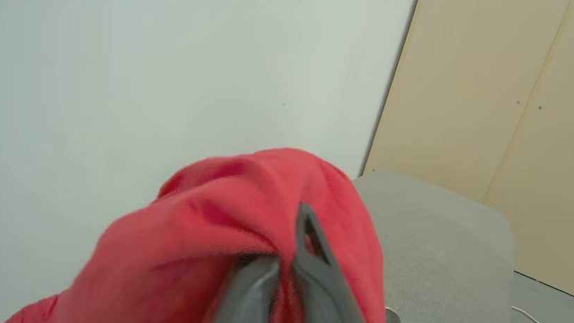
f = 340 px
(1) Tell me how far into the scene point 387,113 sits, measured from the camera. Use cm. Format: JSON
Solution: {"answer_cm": 173}
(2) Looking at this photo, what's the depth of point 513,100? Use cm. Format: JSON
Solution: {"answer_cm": 150}
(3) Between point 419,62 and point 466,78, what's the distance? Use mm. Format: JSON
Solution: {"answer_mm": 220}
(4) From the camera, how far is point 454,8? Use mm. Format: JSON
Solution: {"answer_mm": 1547}
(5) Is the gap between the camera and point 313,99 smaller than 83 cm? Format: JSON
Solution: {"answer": false}
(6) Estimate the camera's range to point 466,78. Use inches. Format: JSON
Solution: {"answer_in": 62}
